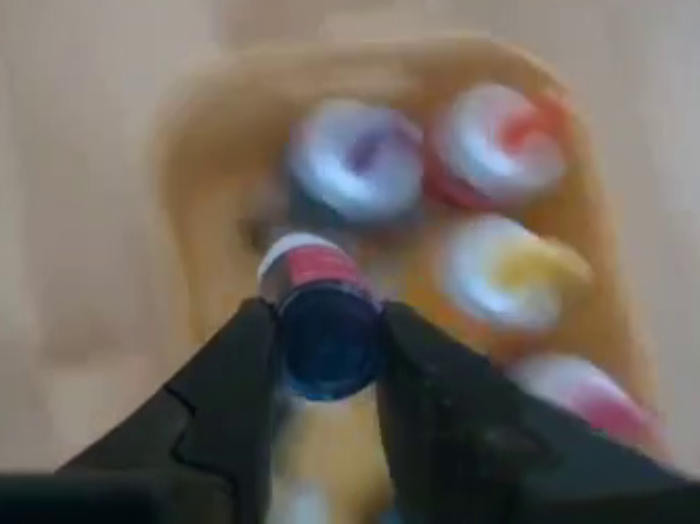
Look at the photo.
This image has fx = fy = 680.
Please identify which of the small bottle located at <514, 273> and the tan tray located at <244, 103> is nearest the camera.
the small bottle
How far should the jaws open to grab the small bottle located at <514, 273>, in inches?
1.4 in
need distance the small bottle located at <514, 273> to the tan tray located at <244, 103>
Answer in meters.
0.098 m
